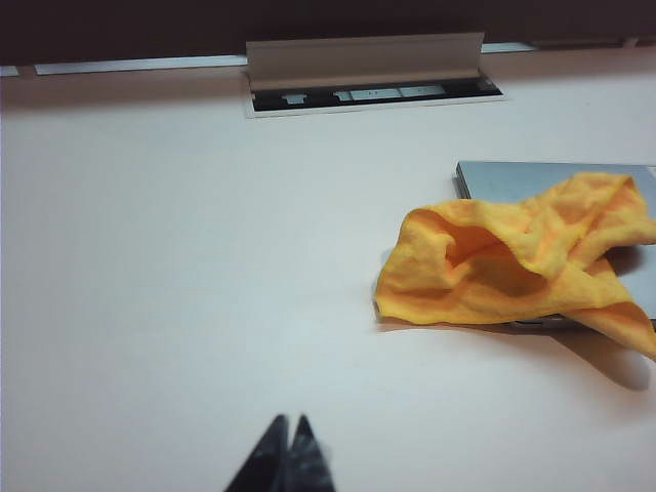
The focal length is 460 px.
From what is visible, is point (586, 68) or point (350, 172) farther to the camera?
point (586, 68)

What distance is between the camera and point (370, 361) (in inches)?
15.04

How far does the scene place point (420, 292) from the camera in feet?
1.381

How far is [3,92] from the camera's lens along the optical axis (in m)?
0.659

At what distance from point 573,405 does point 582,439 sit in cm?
2.6

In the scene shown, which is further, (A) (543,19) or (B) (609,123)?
(A) (543,19)

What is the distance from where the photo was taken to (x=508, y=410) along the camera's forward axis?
35.8 cm

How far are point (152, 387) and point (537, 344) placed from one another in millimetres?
317

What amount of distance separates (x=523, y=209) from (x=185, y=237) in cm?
33.9

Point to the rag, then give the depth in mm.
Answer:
[518, 261], 397 mm

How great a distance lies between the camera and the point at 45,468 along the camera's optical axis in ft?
1.032

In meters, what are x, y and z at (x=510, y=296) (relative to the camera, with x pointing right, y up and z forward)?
(0.149, -0.042, 0.400)

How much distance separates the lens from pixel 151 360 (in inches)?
14.74

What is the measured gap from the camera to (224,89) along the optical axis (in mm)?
691

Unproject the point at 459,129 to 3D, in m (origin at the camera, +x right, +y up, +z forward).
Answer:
(0.169, 0.162, 0.640)

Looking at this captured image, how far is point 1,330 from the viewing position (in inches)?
15.29

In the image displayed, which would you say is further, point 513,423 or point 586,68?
point 586,68

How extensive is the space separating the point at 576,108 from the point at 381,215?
0.398m
